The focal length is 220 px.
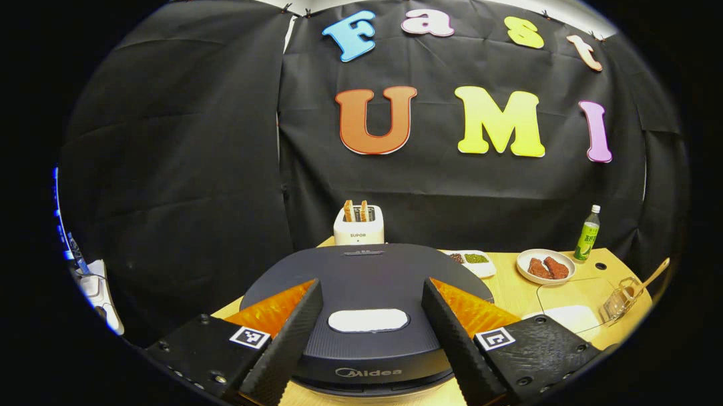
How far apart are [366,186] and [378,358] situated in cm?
70.3

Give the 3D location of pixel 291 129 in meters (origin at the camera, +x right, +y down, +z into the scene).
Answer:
(-0.300, -0.347, 0.809)

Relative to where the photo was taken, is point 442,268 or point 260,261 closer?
point 442,268

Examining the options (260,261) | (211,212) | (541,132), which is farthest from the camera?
(260,261)

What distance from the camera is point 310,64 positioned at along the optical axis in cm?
73.2

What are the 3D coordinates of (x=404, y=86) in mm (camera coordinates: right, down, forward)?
(145, -482, 653)

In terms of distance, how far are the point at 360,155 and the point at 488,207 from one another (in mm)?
508

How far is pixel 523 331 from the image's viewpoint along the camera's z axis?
54 mm

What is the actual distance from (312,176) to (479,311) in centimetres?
82.0

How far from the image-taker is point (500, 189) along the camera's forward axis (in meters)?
0.625

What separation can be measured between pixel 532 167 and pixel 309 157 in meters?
0.848

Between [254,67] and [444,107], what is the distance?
2.654ft

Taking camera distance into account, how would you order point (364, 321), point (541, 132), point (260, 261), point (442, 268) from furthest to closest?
point (260, 261) → point (541, 132) → point (442, 268) → point (364, 321)

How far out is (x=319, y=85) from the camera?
74.5 centimetres

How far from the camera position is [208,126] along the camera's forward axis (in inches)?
23.15

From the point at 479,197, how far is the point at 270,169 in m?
0.822

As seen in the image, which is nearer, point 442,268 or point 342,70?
point 442,268

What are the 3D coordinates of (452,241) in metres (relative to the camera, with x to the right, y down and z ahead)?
(0.330, 0.164, 0.719)

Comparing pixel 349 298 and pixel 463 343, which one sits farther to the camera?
pixel 349 298

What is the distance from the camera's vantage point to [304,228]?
3.005 ft

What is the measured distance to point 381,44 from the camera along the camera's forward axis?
2.069 ft

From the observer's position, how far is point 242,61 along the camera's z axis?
588 millimetres

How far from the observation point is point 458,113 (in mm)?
617
